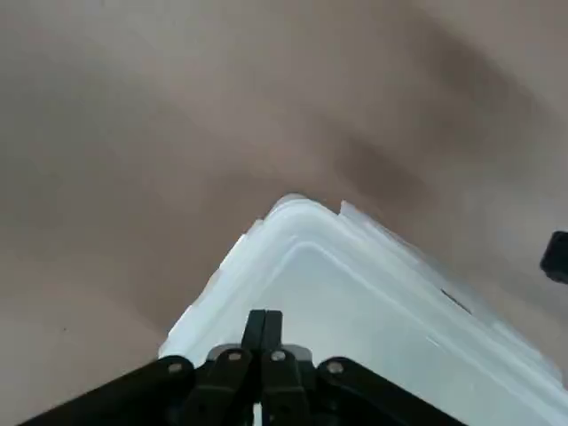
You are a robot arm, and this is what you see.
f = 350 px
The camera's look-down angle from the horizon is 80 degrees.
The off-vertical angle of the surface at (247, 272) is 38 degrees.
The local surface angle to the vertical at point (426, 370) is 89 degrees.
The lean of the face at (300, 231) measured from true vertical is 19 degrees.
